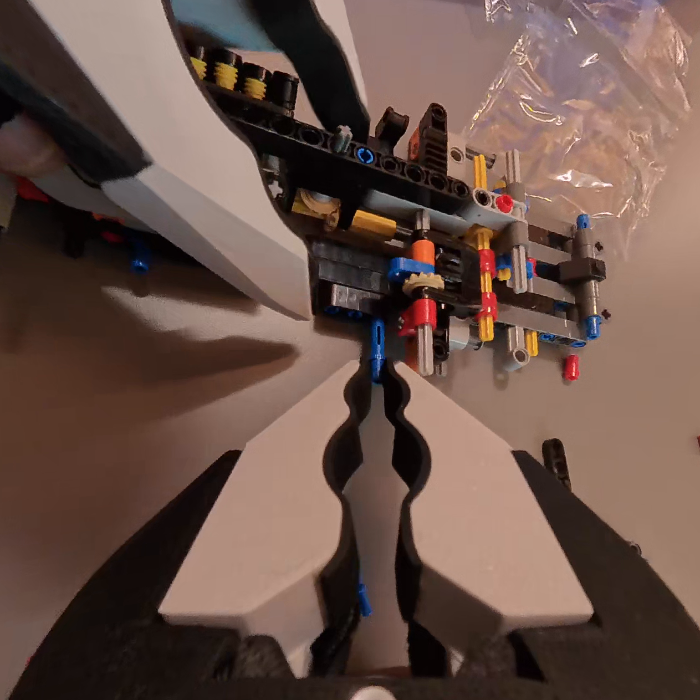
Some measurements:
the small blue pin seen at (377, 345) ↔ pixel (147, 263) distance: 7 centimeters
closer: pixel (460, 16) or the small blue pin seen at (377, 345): the small blue pin seen at (377, 345)
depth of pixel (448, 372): 17 centimeters
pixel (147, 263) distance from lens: 14 centimeters
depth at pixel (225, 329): 15 centimeters
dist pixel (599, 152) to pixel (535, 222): 8 centimeters
